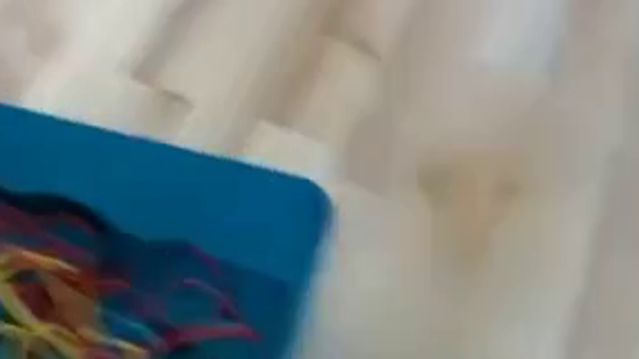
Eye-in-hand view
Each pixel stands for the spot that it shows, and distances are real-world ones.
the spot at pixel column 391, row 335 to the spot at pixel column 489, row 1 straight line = 10.1 inches.
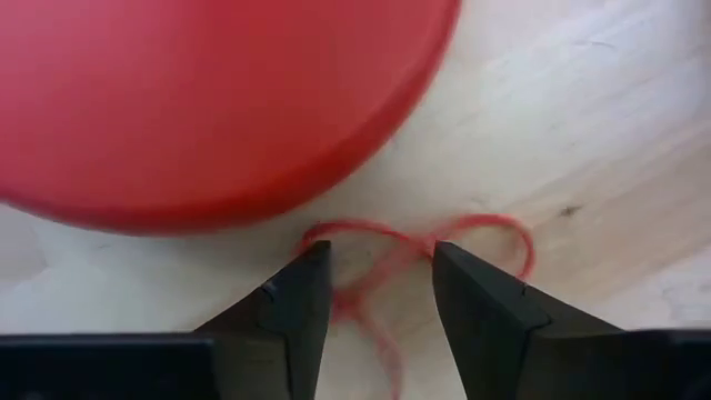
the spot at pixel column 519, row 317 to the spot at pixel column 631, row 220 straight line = 3.1 inches.
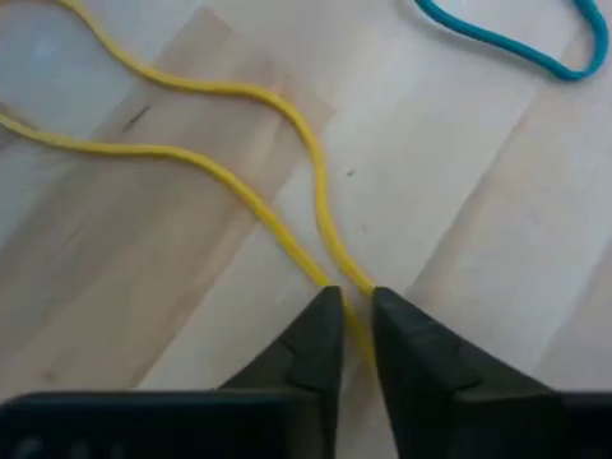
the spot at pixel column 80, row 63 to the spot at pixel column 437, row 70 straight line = 3.7 inches.
